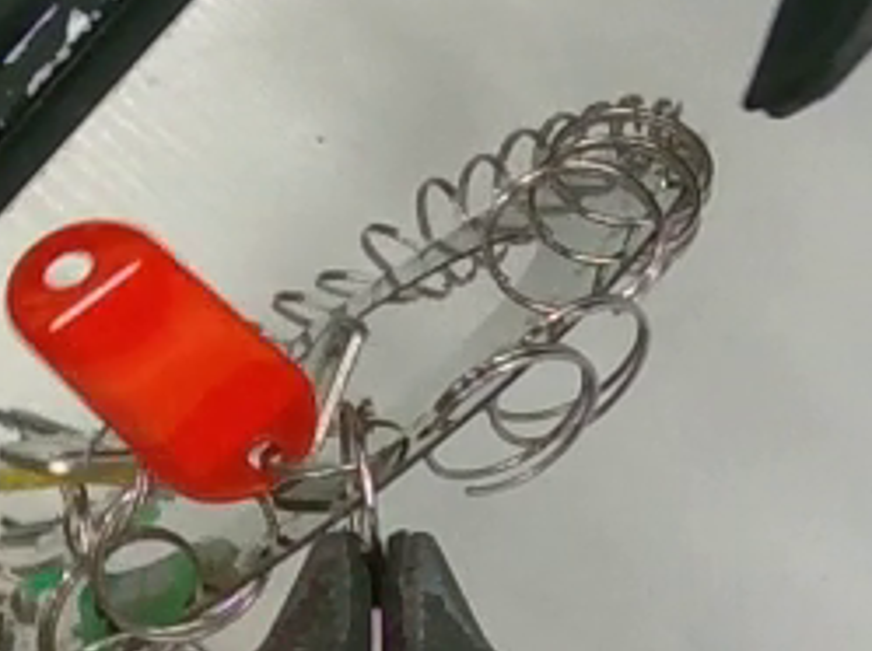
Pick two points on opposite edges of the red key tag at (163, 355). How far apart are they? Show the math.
Real span ≈ 2.1 cm
Opposite edges: (101, 418), (220, 299)
Apparent span = √((220 - 101)² + (418 - 299)²) = 168 px
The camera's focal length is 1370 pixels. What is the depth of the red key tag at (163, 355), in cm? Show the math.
Distance = focal length · real span / apparent span = 1370 · 2.1 / 168 = 17.1 cm
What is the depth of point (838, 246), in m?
0.39
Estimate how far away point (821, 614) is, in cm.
40.1
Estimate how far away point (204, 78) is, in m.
0.35
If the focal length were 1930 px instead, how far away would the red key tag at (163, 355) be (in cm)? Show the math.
Distance = focal length · real span / apparent span = 1930 · 2.1 / 168 = 24.1 cm
